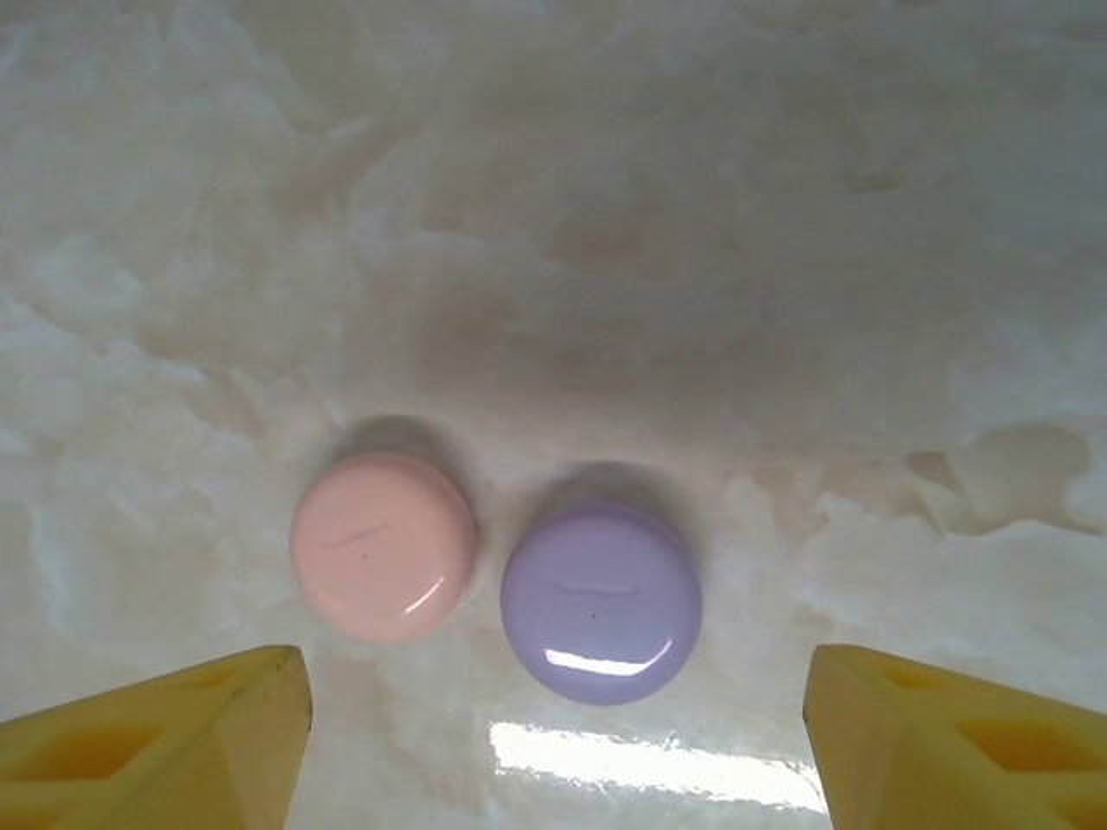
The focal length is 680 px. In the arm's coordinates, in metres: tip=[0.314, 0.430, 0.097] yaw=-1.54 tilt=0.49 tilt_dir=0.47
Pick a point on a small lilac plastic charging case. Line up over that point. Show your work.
Small lilac plastic charging case: pixel (601, 600)
Where the gripper would land: (618, 572)
Gap right in the image ≈ -0.003 m
Gap up in the image ≈ -0.007 m
Image right, in the arm's axes = (cos(yaw), sin(yaw)) = (cos(-1.54), sin(-1.54)) = (0.031, -1.000)
Image up, in the arm's axes = (-sin(yaw), cos(yaw)) = (1.000, 0.031)
Move = gap right · image right + gap up · image up = -0.003 · (0.031, -1.000) + (-0.007) · (1.000, 0.031) = (-0.007, 0.003) m
Target = tip + move = (0.314, 0.430) + (-0.007, 0.003) = (0.307, 0.433) m
Length of the move = √((-0.007)² + 0.003²) = 0.008 m
Lined up before the move (within 0.02 m)? 0.008 < 0.02, so yes
